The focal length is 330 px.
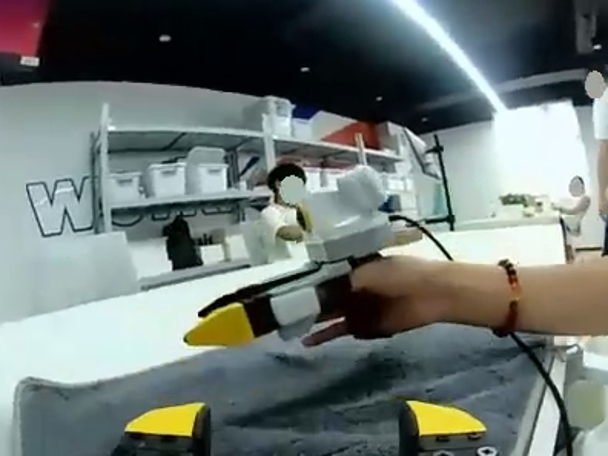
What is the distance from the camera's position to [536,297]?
223 mm

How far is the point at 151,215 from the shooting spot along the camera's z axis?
8.190 feet

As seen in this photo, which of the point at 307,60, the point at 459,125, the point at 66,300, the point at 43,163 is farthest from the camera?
the point at 459,125

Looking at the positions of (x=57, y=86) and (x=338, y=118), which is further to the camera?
(x=338, y=118)

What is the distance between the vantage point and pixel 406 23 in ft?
8.970

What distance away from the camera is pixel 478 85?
375.4 centimetres

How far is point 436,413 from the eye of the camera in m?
0.087

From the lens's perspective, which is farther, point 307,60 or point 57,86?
point 307,60

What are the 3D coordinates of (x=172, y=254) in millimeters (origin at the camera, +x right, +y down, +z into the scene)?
(-1059, 193, 2463)

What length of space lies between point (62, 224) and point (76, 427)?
246.1cm

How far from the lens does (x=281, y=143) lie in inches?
125.47

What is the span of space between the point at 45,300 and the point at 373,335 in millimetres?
1178

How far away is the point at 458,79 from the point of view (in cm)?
395.3

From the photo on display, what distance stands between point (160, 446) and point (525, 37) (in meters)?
4.510

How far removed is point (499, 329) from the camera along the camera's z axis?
23.8cm

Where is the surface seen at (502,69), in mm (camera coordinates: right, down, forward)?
(2787, -2339, 3581)

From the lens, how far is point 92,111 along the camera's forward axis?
2253 mm

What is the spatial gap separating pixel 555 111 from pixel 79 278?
6627 mm

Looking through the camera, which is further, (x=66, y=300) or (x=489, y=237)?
(x=489, y=237)

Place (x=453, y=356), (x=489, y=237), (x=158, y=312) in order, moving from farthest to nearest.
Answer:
(x=489, y=237) > (x=158, y=312) > (x=453, y=356)

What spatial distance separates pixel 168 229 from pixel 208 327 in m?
2.618

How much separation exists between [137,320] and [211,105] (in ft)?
10.067

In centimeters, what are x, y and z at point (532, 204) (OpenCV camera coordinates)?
(271.7, -35.6, 318.3)
